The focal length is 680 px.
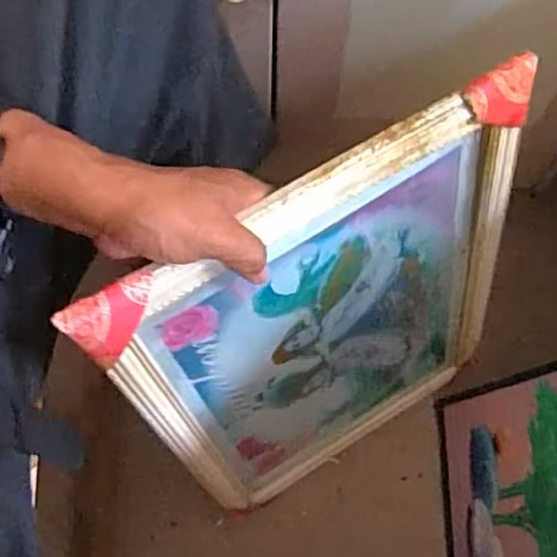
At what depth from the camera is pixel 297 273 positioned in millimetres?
511

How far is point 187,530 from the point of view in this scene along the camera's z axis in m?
0.819

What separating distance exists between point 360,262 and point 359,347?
139mm

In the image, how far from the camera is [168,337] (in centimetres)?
48.3

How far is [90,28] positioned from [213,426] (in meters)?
0.340

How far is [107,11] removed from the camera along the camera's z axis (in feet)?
1.527

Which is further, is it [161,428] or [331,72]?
[331,72]

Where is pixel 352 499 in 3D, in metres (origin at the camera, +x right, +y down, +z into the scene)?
(0.094, 0.281, 0.865)

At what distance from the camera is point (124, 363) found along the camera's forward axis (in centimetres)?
46.2

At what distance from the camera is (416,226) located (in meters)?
0.564

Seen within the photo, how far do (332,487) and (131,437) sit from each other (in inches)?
10.40

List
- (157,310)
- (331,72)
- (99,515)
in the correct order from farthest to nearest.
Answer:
(99,515)
(331,72)
(157,310)

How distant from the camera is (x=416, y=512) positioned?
2.776 ft

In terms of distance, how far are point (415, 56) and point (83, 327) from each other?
471 millimetres

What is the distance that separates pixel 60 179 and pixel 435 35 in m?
0.455

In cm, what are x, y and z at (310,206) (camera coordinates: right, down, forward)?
(2.1, -4.8, 45.4)

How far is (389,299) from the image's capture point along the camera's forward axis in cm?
63.4

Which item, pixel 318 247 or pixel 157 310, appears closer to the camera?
pixel 157 310

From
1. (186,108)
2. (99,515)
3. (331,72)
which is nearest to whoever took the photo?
(186,108)

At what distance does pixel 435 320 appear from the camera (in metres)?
0.710

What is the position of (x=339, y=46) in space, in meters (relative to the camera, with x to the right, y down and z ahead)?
(0.062, -0.236, 0.705)

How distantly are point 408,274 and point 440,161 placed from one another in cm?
13.5

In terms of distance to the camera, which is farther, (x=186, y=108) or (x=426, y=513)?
(x=426, y=513)
